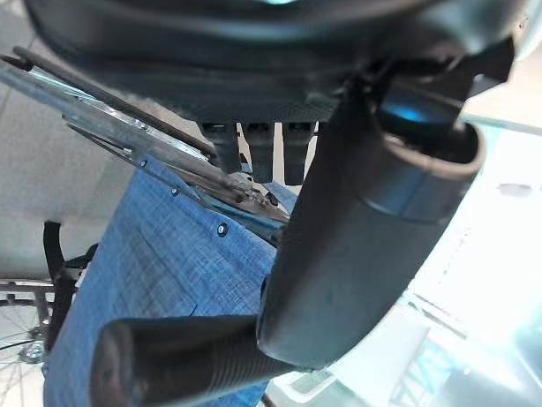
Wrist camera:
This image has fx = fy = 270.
Length of the straight line joining the point at (175, 261) and the point at (430, 116)?
1) 12.4 inches
2) 25.8 inches
1

The point at (150, 383) — depth?
1) 5.1 inches
2) 2.6 inches
2

Tell me if the point at (159, 297) is nearer to the camera than 5.3 inches.
1) No
2) Yes
1

Which lies at the greater depth: the point at (175, 261) or the point at (365, 97)?
1) the point at (365, 97)
2) the point at (175, 261)
2

Find the real distance, not the image one, between the point at (222, 297) and the point at (365, 97).
1) 9.7 inches
2) 18.2 inches
3) 34.2 inches
1

